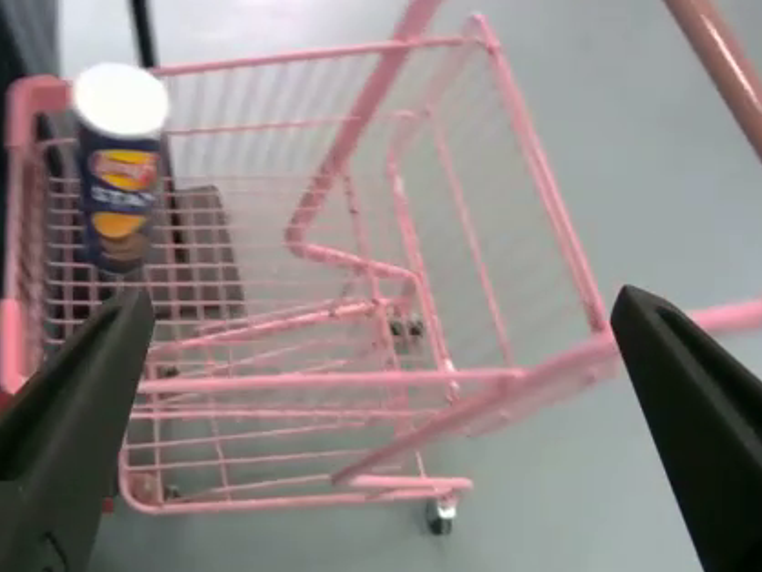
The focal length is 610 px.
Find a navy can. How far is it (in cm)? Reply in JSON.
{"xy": [119, 93], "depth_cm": 44.5}
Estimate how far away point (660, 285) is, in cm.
153.7
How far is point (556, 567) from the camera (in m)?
1.210
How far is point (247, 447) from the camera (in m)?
1.145
